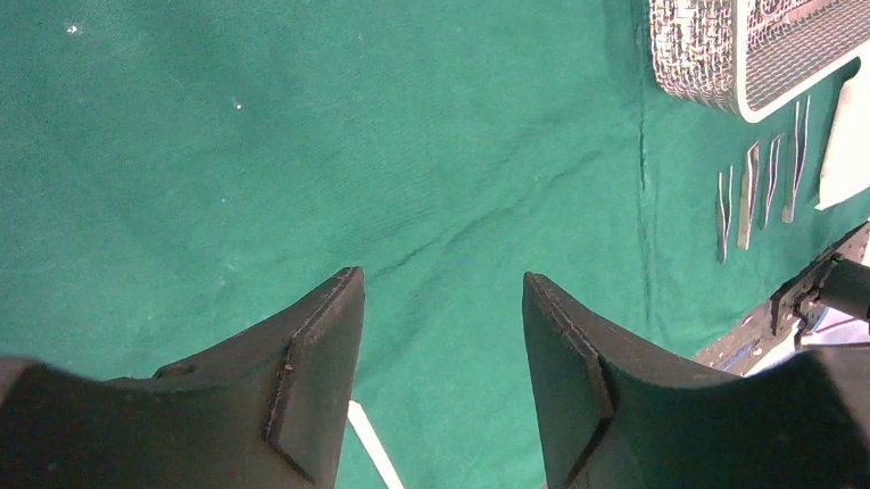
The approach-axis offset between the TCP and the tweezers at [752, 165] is 24 cm.
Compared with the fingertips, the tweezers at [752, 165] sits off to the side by 28 cm to the right.
